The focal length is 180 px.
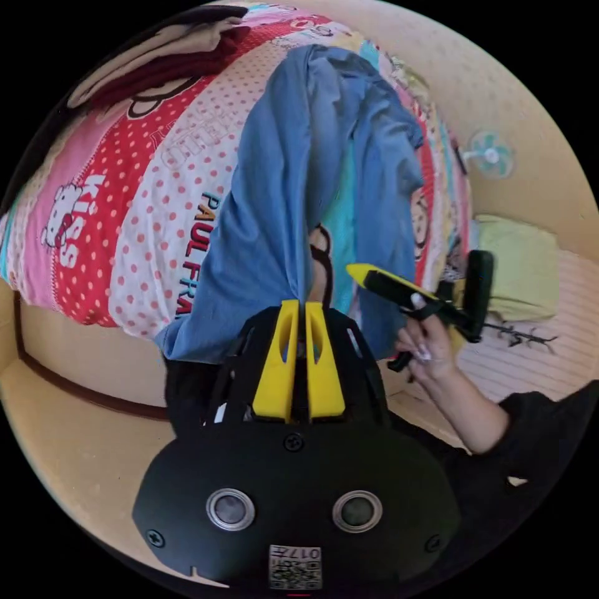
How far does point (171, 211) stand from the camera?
0.450 ft

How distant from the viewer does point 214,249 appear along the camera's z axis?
0.17 m

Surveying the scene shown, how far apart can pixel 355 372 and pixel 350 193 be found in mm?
290

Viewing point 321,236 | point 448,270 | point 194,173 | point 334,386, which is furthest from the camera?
point 448,270

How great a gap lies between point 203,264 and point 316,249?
0.15 meters

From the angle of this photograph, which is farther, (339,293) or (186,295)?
(339,293)

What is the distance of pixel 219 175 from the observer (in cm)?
15.4

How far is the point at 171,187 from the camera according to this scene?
12.9cm

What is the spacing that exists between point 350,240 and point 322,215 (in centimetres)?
6.8

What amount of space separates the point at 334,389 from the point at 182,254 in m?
0.19

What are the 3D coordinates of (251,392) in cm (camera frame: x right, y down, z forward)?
(-2.2, 3.6, 6.6)

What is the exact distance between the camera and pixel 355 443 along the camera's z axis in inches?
1.77

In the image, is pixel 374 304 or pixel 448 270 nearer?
pixel 374 304

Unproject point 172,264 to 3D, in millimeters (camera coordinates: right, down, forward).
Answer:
(-137, -43, 151)

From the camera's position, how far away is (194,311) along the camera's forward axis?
15.7 cm

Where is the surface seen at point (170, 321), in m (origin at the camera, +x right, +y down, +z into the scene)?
(-0.145, 0.017, 0.159)

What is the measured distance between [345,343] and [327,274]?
0.593 feet

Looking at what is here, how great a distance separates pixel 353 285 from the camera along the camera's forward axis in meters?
0.28

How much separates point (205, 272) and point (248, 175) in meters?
0.12

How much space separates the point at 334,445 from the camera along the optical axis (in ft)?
0.15

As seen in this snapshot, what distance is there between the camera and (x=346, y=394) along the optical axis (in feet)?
0.22

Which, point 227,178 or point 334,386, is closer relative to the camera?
point 334,386

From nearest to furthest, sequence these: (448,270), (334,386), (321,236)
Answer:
(334,386) → (321,236) → (448,270)
